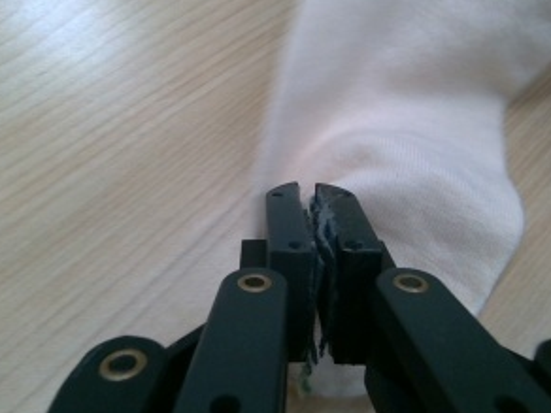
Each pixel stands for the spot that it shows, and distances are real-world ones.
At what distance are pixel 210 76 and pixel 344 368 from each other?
10.3 centimetres

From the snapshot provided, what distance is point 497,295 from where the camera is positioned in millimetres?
109

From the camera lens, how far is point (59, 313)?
10.1 centimetres

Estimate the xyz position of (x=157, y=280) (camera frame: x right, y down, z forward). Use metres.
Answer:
(-0.031, 0.019, 0.107)

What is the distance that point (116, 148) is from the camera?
12.5 centimetres

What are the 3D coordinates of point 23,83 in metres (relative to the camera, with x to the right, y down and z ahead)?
(-0.084, -0.041, 0.135)

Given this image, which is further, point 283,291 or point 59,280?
point 59,280

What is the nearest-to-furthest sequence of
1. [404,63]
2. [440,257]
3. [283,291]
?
1. [283,291]
2. [440,257]
3. [404,63]

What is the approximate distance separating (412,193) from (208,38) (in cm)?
9.4

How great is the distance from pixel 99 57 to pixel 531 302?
0.154 meters

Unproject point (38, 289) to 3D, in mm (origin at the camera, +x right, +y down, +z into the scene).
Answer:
(-61, 21, 104)

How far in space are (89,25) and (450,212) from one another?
139 mm

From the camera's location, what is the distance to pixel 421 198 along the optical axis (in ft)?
0.340

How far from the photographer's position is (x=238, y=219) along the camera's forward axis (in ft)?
0.380

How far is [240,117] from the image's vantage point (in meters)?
0.133

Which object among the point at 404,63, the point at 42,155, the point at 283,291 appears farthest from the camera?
the point at 404,63

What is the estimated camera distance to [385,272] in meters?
0.073

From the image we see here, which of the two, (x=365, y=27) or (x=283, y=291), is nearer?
(x=283, y=291)

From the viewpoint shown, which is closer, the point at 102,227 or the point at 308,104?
the point at 102,227

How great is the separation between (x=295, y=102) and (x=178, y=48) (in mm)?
48

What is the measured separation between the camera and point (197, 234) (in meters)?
0.113

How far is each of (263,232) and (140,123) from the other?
0.178ft

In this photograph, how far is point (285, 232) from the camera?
82 millimetres
